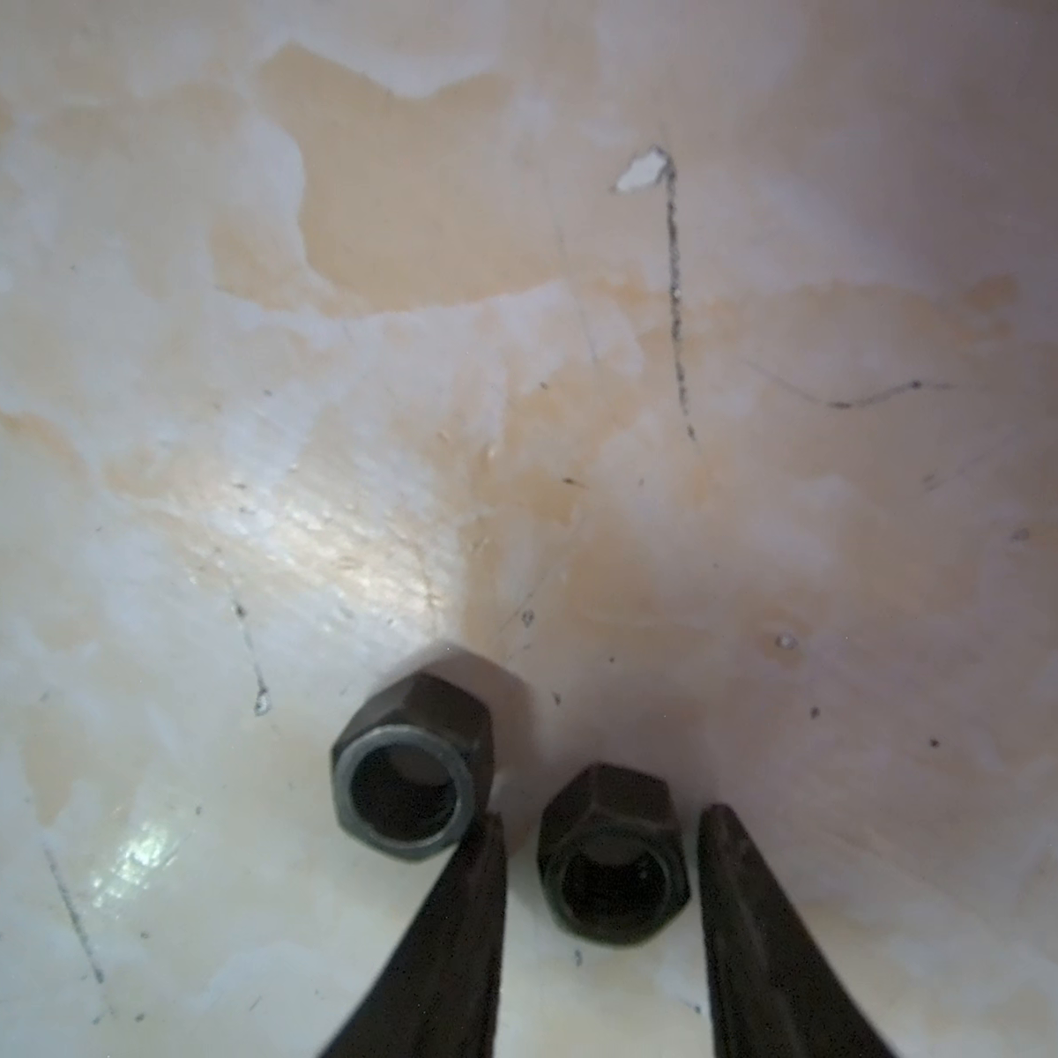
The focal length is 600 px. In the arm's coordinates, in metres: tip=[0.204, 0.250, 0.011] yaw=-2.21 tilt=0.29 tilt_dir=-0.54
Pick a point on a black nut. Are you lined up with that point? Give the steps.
Black nut: pixel (613, 865)
Going straight down, the gripper lands at: (595, 843)
Error right in the image ≈ 0.003 m
Error up in the image ≈ -0.003 m
Image right, in the arm's axes = (cos(yaw), sin(yaw)) = (cos(-2.21), sin(-2.21)) = (-0.597, -0.803)
Image up, in the arm's axes = (-sin(yaw), cos(yaw)) = (0.803, -0.597)
Move = error right × image right + error up × image up = 0.003 × (-0.597, -0.803) + (-0.003) × (0.803, -0.597) = (-0.004, -0.001) m
Goal = tip + move = (0.204, 0.250) + (-0.004, -0.001) = (0.200, 0.249) m
Distance to move = √((-0.004)² + (-0.001)²) = 0.004 m
Lined up (within 0.02 m)? 0.004 < 0.02, so yes
